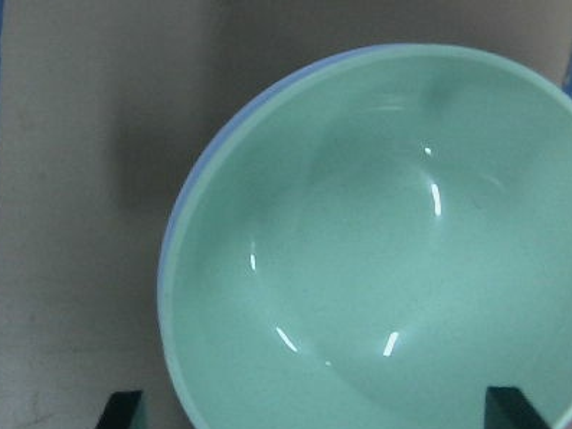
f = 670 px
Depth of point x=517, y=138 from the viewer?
0.247 m
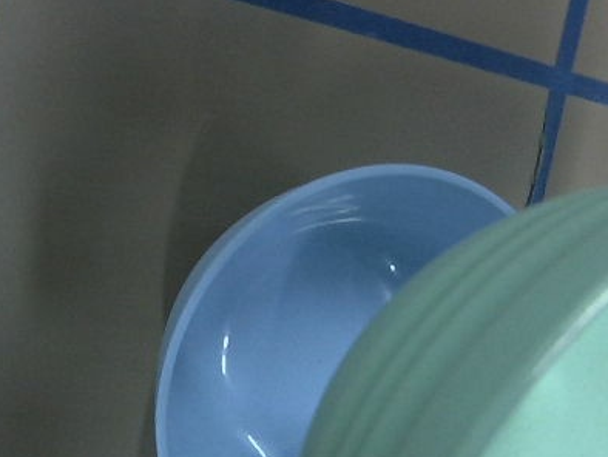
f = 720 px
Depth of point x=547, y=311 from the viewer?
0.099 m
